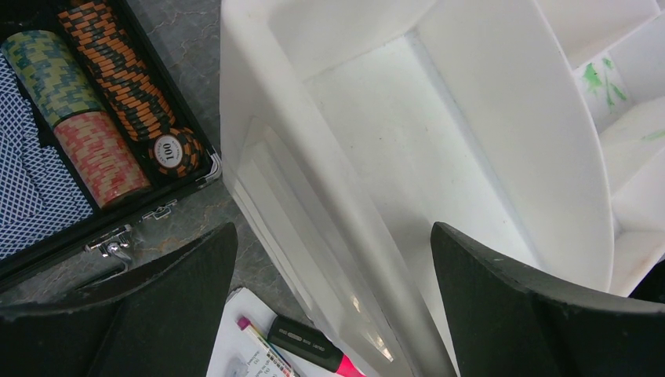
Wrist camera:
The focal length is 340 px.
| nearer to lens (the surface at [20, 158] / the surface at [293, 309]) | the surface at [20, 158] |
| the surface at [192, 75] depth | 13 inches |
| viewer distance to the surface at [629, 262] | 9 inches |
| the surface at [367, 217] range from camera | 3 inches |
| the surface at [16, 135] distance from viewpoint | 10 inches |
